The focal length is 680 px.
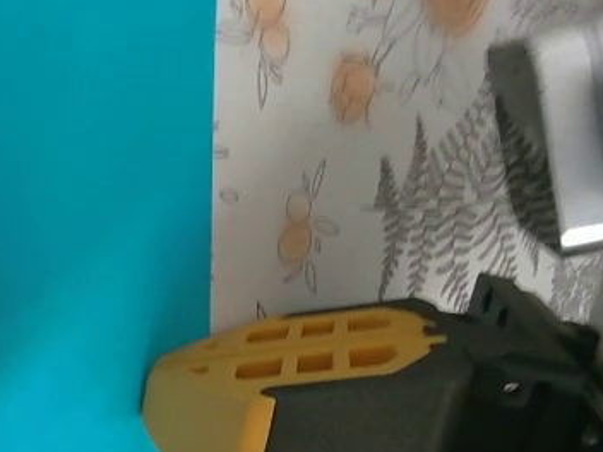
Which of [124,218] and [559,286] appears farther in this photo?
[559,286]

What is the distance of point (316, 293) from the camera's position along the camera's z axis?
0.636 feet

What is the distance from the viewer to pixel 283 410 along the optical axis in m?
0.125

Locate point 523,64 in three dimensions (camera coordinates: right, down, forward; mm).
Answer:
(39, -29, 132)

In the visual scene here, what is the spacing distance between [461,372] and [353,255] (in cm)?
8.0

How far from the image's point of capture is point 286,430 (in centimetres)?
12.5

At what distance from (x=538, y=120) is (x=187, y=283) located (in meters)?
0.080

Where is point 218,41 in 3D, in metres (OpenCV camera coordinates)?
(-0.019, -0.040, 0.152)

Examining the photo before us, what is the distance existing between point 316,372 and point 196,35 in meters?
0.075

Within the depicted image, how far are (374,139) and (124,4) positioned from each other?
91 millimetres

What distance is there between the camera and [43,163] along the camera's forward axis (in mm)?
122

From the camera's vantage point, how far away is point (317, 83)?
0.179m

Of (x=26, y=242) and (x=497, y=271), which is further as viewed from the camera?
(x=497, y=271)

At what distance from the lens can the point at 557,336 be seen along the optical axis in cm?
15.2

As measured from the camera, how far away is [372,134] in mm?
200

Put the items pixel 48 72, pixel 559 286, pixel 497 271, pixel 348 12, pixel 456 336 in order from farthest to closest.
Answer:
pixel 559 286 → pixel 497 271 → pixel 348 12 → pixel 456 336 → pixel 48 72

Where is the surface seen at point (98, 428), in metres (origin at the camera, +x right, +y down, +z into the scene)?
(-0.045, 0.045, 0.143)

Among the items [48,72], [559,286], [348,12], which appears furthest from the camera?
[559,286]

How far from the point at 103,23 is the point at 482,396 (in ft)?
0.326

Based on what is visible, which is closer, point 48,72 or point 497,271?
point 48,72

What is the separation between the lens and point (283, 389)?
12.7 cm

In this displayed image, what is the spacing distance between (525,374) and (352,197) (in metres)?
0.083

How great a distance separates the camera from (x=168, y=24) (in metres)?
0.139
